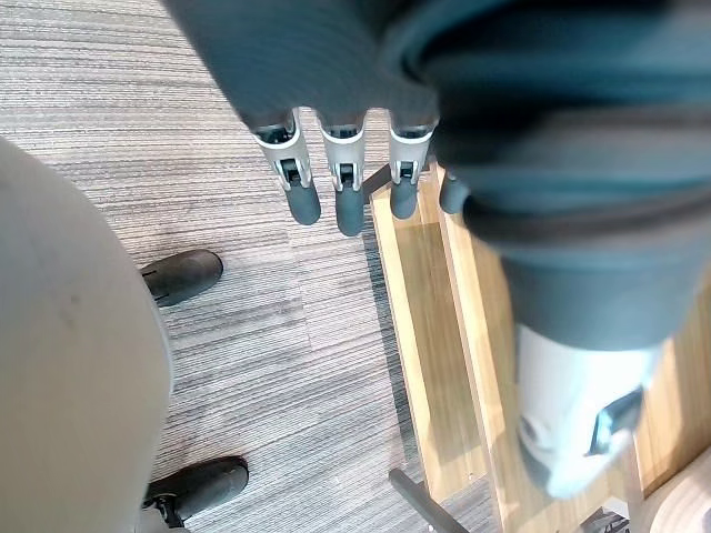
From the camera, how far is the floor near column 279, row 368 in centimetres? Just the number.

56.0

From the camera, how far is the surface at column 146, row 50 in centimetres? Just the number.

48.6

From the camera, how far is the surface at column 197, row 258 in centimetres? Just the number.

48.4

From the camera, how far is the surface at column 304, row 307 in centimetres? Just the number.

58.1

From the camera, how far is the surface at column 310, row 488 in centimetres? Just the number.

57.7

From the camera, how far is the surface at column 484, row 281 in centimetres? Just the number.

39.0

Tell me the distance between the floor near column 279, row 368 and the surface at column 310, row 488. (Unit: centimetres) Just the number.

21.7

